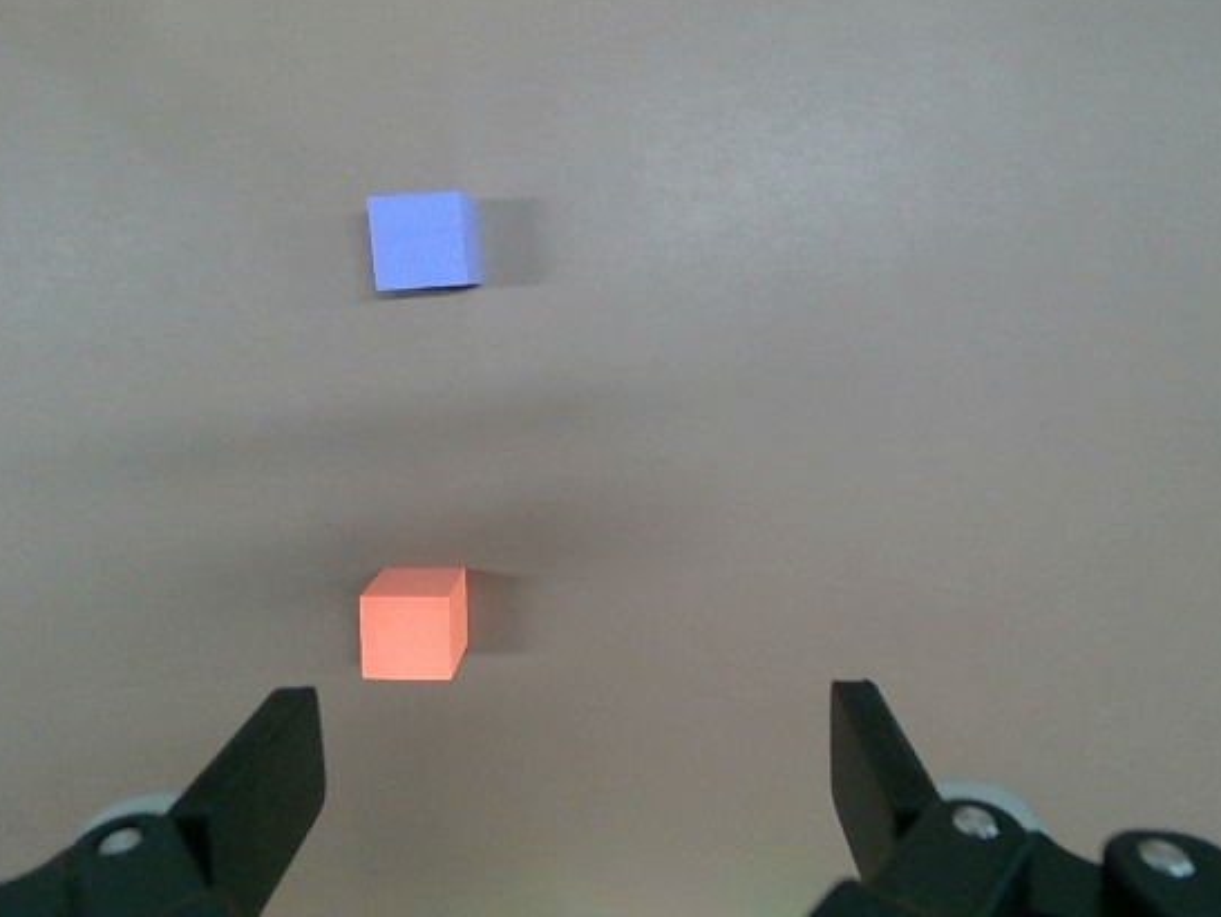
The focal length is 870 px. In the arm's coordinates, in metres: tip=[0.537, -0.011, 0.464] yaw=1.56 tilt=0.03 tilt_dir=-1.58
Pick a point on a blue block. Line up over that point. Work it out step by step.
Blue block: at (421, 233)
Going straight down, the gripper lands at: (629, 391)
Error right in the image ≈ -0.129 m
Error up in the image ≈ 0.111 m
Image right, in the arm's axes = (cos(yaw), sin(yaw)) = (cos(1.56), sin(1.56)) = (0.011, 1.000)
Image up, in the arm's axes = (-sin(yaw), cos(yaw)) = (-1.000, 0.011)
Move = error right · image right + error up · image up = -0.129 · (0.011, 1.000) + 0.111 · (-1.000, 0.011) = (-0.112, -0.128) m
Target = tip + move = (0.537, -0.011) + (-0.112, -0.128) = (0.425, -0.139) m
Distance to move = √((-0.112)² + (-0.128)²) = 0.170 m
Lined up before the move (within 0.02 m)? 0.170 ≥ 0.02, so no
